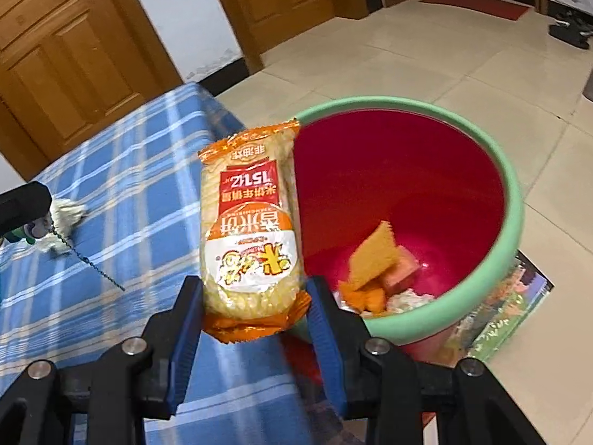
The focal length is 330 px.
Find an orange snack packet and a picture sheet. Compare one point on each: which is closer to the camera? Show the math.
Orange snack packet: pixel (249, 225), depth: about 12.6 cm
Picture sheet: pixel (515, 311), depth: about 32.8 cm
Compare the depths: 12.6 < 32.8
Closer: orange snack packet
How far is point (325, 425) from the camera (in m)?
0.262
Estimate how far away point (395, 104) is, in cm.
30.1
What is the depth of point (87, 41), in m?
1.432
